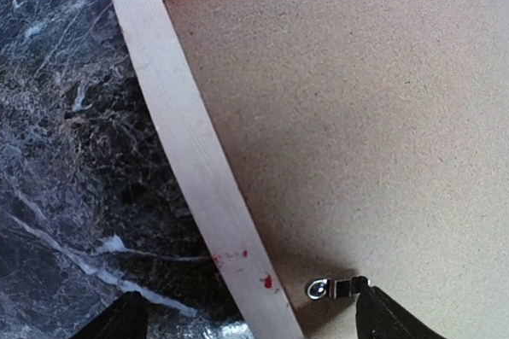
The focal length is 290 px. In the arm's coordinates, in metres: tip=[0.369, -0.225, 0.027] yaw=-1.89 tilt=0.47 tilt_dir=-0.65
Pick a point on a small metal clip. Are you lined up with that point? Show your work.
Small metal clip: at (319, 288)
Where the gripper would land: (252, 308)
Offset right in the picture: about 0.026 m
Offset up in the picture: about 0.003 m
Picture right, in the arm's axes = (cos(yaw), sin(yaw)) = (cos(-1.89), sin(-1.89)) = (-0.314, -0.949)
Picture up, in the arm's axes = (-sin(yaw), cos(yaw)) = (0.949, -0.314)
Move = offset right * picture right + offset up * picture up = 0.026 * (-0.314, -0.949) + 0.003 * (0.949, -0.314) = (-0.005, -0.026) m
Target = tip + move = (0.369, -0.225) + (-0.005, -0.026) = (0.364, -0.251) m
Length of the move = sqrt((-0.005)^2 + (-0.026)^2) = 0.026 m
Lined up (within 0.02 m)? 0.026 >= 0.02, so no
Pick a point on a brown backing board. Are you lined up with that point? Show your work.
Brown backing board: at (359, 75)
Where the gripper would land: (252, 308)
Offset right in the picture: about 0.042 m
Offset up in the picture: about 0.082 m
Picture right, in the arm's axes = (cos(yaw), sin(yaw)) = (cos(-1.89), sin(-1.89)) = (-0.314, -0.949)
Picture up, in the arm's axes = (-sin(yaw), cos(yaw)) = (0.949, -0.314)
Move = offset right * picture right + offset up * picture up = 0.042 * (-0.314, -0.949) + 0.082 * (0.949, -0.314) = (0.065, -0.066) m
Target = tip + move = (0.369, -0.225) + (0.065, -0.066) = (0.434, -0.291) m
Length of the move = sqrt(0.065^2 + (-0.066)^2) = 0.093 m
Lined up (within 0.02 m)? 0.093 >= 0.02, so no
